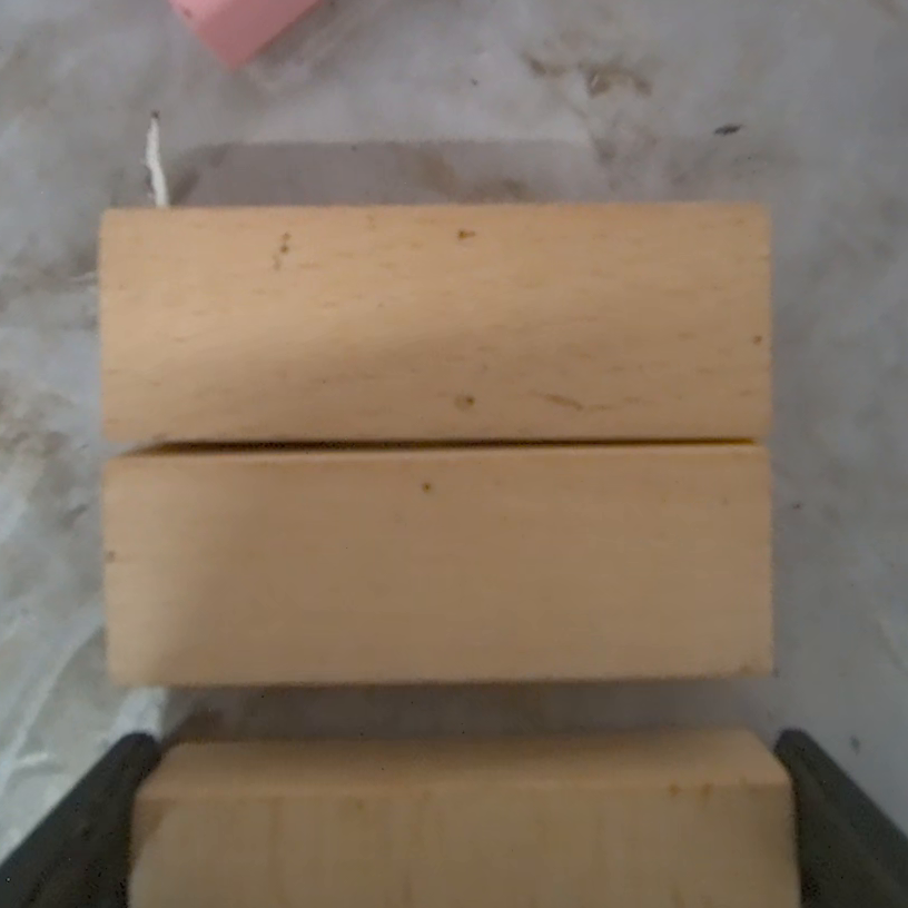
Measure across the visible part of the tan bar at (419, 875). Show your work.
Actual size ≈ 7.4 cm
Edges: (131, 875), (796, 875)
Size in the image = 796 − 131 = 665 px
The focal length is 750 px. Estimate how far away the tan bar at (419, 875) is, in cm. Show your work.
Depth = focal length × actual size / size in the image = 750 × 7.4 / 665 = 8.3 cm
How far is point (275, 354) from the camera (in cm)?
8.3
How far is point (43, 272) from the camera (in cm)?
9.8
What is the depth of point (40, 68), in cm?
9.8
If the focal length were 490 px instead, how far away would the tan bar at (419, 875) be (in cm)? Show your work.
Depth = focal length × actual size / size in the image = 490 × 7.4 / 665 = 5.5 cm
